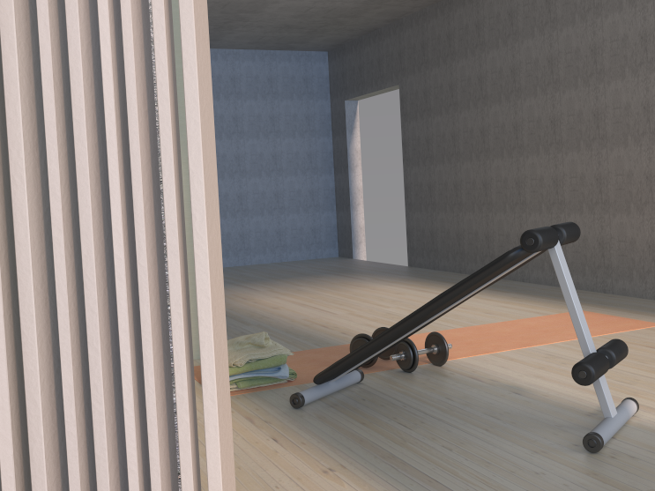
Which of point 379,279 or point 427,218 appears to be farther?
point 427,218

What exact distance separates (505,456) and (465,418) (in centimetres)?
45

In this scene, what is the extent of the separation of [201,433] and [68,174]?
2429 millimetres

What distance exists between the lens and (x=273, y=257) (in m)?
10.2

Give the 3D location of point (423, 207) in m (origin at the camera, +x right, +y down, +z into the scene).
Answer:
(1.04, -0.41, 8.47)

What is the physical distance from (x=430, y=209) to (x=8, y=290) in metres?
7.70

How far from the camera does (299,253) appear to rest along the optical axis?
10.4 m

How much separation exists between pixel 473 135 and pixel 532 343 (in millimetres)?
3514

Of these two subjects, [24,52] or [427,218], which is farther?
[427,218]

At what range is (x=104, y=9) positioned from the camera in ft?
2.59

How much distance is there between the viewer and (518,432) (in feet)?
9.45

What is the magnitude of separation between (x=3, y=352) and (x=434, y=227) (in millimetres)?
7682

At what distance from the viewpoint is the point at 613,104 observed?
5.83 meters

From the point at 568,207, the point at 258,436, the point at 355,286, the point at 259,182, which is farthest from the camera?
the point at 259,182

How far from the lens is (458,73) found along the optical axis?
25.1ft

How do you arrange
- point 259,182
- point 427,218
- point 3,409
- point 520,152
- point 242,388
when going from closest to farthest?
point 3,409 → point 242,388 → point 520,152 → point 427,218 → point 259,182

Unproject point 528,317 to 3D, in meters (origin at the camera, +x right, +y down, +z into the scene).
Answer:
(1.34, 0.48, 5.21)

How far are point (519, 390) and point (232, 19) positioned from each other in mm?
5927

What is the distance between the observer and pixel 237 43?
953 cm

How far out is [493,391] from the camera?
345cm

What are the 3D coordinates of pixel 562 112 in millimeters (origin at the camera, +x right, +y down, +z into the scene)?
(1923, -1088, 6341)

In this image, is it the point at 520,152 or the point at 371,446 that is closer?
the point at 371,446

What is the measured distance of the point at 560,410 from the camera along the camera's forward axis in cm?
312
